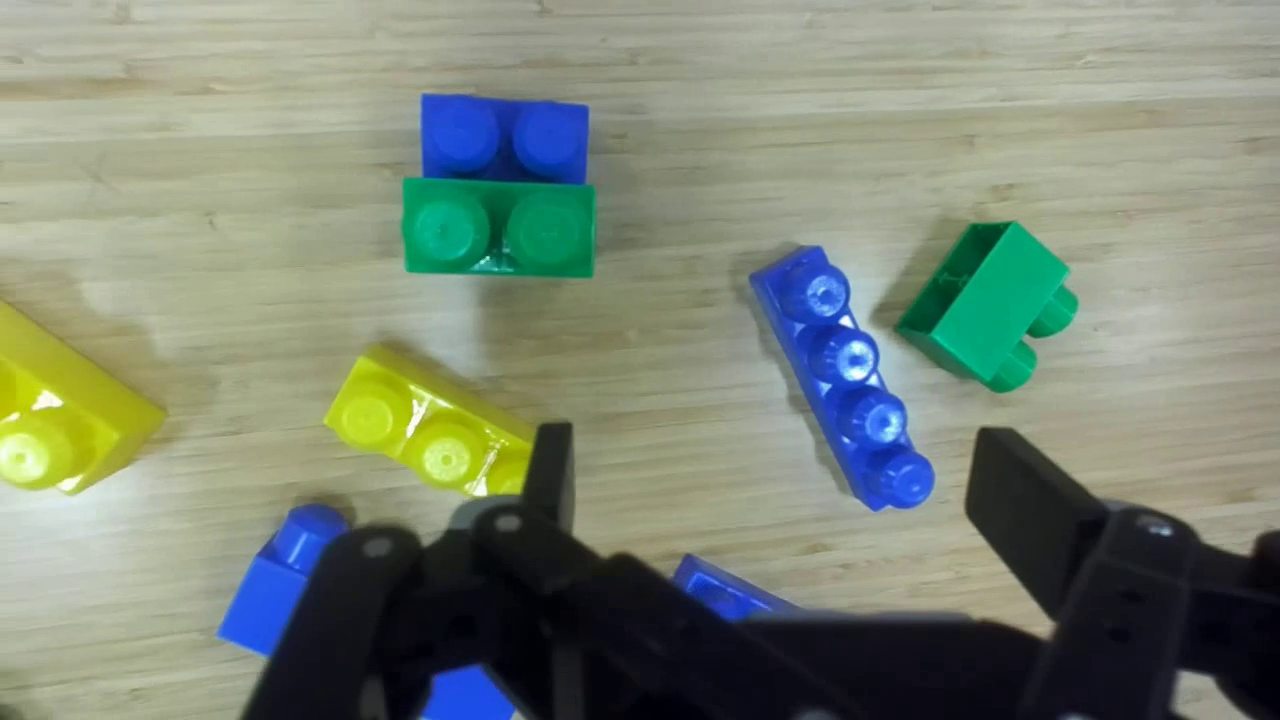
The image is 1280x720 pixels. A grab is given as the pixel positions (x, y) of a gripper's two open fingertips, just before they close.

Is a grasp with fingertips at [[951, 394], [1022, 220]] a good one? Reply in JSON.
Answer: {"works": true}

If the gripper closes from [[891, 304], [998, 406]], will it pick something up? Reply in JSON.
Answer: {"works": true}

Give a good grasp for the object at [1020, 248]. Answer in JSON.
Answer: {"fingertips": [[914, 262], [1022, 389]]}

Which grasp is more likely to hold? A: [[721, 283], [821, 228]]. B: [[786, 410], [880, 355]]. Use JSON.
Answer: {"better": "B", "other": "off_balance"}

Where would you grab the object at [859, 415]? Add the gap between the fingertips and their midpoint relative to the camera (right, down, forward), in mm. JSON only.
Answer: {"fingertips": [[776, 402], [881, 348]], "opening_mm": 57, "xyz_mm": [89, 5, 345]}

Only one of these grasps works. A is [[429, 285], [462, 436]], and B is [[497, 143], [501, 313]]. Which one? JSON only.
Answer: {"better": "B", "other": "finger_hits_object"}

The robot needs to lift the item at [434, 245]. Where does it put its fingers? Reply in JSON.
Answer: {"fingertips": [[502, 154], [503, 303]]}

